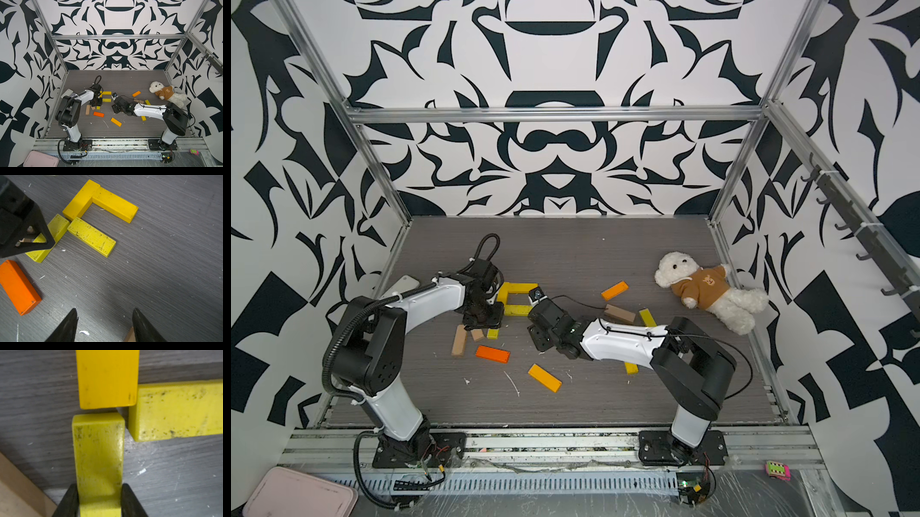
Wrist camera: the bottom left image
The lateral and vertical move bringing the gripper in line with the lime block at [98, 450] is 0.001m right and 0.042m up.
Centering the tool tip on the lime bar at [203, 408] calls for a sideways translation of 0.058m right.
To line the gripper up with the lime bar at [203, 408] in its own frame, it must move 0.058m up.
